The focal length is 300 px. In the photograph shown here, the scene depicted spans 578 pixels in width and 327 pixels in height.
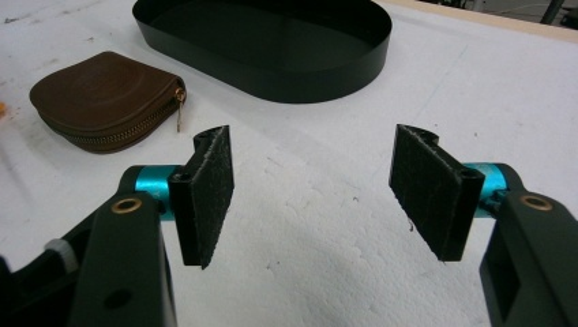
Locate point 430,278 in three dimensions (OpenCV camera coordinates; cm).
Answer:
(6.8, 5.5, 14.1)

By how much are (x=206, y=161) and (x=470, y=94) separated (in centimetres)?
22.4

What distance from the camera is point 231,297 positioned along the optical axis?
5.65 inches

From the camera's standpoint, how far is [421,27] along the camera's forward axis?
30.4 cm

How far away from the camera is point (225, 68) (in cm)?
24.9

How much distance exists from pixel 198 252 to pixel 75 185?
0.171 metres

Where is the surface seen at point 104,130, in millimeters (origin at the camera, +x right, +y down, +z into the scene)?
(-127, -23, 203)

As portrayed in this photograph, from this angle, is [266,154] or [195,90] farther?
[195,90]

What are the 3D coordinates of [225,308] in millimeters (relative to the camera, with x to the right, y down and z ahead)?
(-30, 69, 140)

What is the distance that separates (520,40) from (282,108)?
0.766 feet

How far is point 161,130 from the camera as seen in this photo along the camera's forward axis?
0.755 feet

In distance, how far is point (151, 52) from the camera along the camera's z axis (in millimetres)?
317

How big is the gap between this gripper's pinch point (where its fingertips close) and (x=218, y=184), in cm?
3.5

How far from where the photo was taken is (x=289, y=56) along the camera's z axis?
28.5 centimetres

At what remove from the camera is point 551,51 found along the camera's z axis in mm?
257

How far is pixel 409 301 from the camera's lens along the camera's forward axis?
13.5 cm

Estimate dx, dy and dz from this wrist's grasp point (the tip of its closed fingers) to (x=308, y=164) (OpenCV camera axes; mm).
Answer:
(4, -6, 82)

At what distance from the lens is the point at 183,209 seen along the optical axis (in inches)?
2.97

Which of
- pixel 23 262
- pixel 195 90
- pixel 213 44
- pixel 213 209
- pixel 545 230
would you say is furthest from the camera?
pixel 213 44

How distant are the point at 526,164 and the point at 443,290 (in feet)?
0.339

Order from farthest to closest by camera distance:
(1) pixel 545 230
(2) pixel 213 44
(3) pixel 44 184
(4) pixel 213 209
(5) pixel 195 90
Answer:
(2) pixel 213 44 > (5) pixel 195 90 > (3) pixel 44 184 > (4) pixel 213 209 > (1) pixel 545 230

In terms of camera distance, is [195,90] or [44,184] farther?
[195,90]

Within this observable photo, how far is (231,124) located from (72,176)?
0.379 feet

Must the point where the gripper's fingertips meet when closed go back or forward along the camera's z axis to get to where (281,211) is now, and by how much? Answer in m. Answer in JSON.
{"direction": "forward", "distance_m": 0.060}

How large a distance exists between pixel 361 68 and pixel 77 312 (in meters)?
0.223

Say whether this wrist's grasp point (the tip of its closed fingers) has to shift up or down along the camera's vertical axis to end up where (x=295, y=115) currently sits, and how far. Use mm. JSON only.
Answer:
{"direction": "up", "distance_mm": 44}

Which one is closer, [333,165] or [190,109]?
[333,165]
